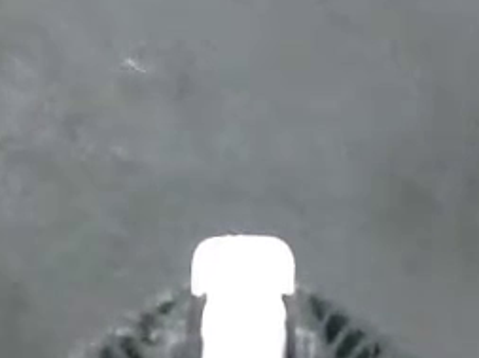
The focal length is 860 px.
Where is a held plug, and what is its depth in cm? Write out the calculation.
Position in the image: (243, 305)
Opposite edges: (201, 340), (286, 340)
Apparent size = 286 − 201 = 85 px
Physical size ≈ 1.2 cm
Distance from the camera = focal length × physical size ÷ apparent size = 860 × 1.2 ÷ 85 = 12.1 cm
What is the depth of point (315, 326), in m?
0.117
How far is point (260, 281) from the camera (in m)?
0.125
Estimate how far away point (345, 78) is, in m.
0.183
